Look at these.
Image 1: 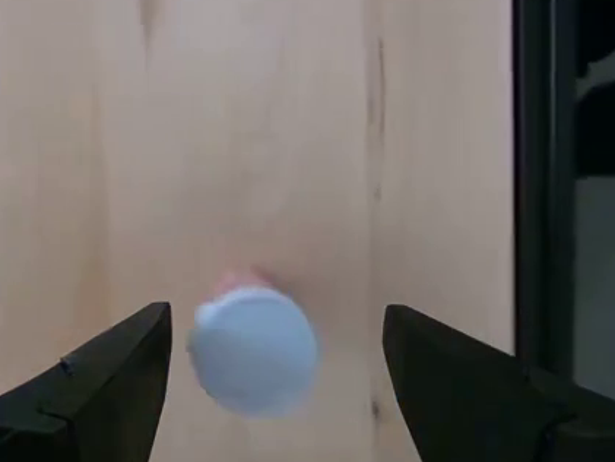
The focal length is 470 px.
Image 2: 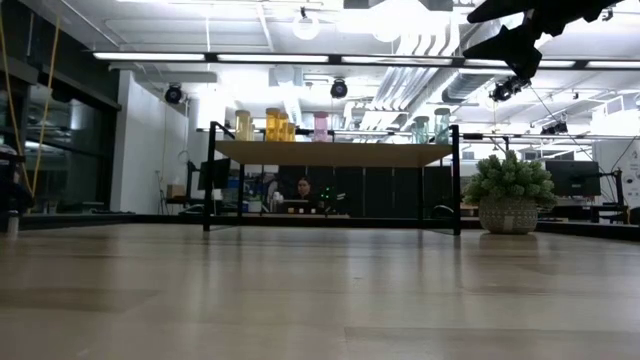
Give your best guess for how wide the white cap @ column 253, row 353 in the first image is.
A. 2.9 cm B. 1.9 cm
A.
